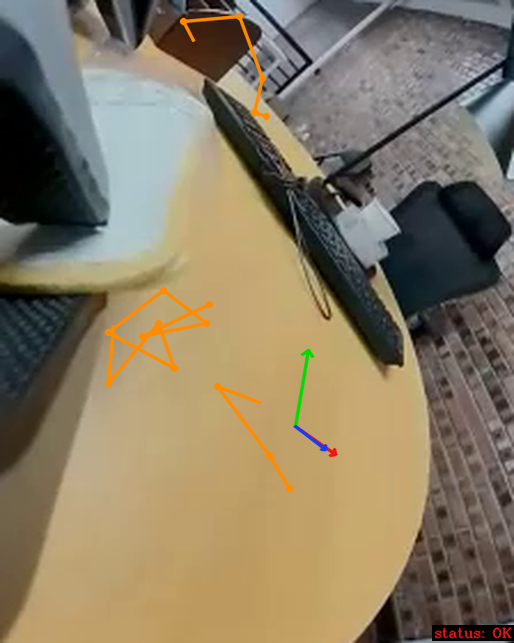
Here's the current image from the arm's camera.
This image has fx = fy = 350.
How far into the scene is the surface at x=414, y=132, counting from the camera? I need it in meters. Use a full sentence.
The surface at x=414, y=132 lies at roughly 2.17 m from the camera.

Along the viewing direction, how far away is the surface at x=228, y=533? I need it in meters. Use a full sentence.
The surface at x=228, y=533 appears at a camera distance of 0.15 m.

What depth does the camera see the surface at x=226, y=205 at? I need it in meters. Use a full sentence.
The distance from the camera to the surface at x=226, y=205 is 0.32 m.

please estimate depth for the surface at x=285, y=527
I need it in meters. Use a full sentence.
The camera's distance to the surface at x=285, y=527 comes out to 0.18 m.

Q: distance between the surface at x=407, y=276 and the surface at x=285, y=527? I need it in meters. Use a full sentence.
In the real scene, the surface at x=407, y=276 and the surface at x=285, y=527 are separated by 1.33 m, point to point.

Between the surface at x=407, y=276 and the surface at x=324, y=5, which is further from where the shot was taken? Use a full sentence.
Measured from the camera, the farther of the surface at x=324, y=5 and the surface at x=407, y=276 is the surface at x=324, y=5.

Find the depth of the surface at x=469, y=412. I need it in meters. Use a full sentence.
The distance between the lens and the surface at x=469, y=412 is 1.29 m.

